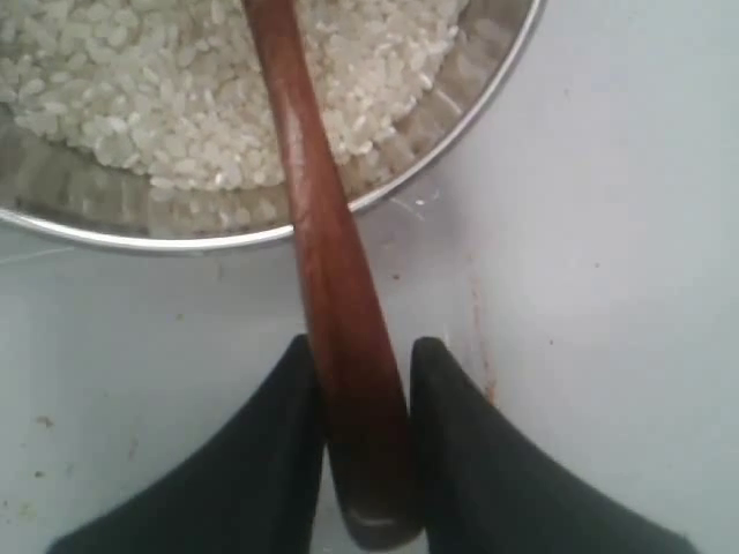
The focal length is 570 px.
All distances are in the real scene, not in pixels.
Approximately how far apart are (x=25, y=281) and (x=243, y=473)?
0.406 feet

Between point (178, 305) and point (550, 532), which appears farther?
point (178, 305)

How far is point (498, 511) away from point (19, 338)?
15.2cm

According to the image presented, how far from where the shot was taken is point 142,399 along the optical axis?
6.81 inches

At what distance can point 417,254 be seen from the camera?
0.598 feet

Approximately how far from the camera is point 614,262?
19.6cm

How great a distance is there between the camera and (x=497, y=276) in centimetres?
18.8

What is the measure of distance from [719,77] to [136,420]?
220 mm

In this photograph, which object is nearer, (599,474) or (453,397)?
(453,397)

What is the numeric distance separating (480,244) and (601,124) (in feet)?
0.19

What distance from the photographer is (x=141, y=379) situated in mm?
172

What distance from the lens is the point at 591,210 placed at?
193 mm

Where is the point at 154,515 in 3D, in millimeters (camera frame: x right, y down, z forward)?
(-24, 29, 63)

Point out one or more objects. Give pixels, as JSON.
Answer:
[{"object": "spoon", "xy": [329, 277]}]

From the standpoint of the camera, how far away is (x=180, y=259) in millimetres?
170

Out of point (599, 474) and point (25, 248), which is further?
point (599, 474)

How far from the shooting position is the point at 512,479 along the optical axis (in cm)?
7.2

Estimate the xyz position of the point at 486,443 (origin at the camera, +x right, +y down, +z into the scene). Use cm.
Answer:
(1.7, 2.7, 8.0)
